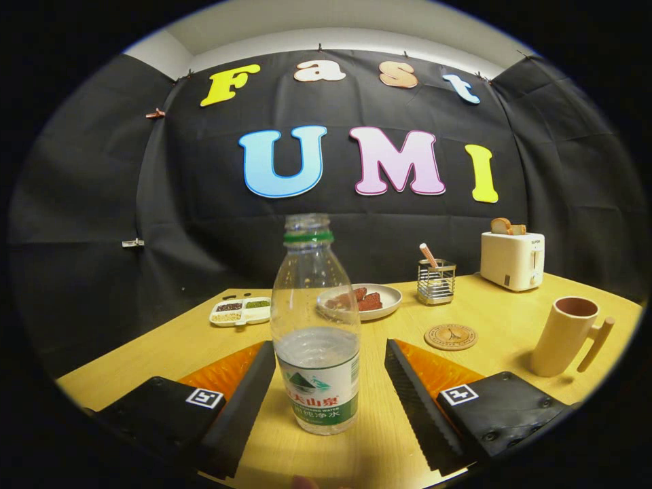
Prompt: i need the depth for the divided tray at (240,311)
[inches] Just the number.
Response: 17.6

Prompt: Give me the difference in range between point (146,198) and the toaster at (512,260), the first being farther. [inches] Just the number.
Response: 10.1

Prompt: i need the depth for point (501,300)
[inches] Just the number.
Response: 15.8

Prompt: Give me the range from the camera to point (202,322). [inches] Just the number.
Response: 16.3

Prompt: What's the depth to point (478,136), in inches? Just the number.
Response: 29.6

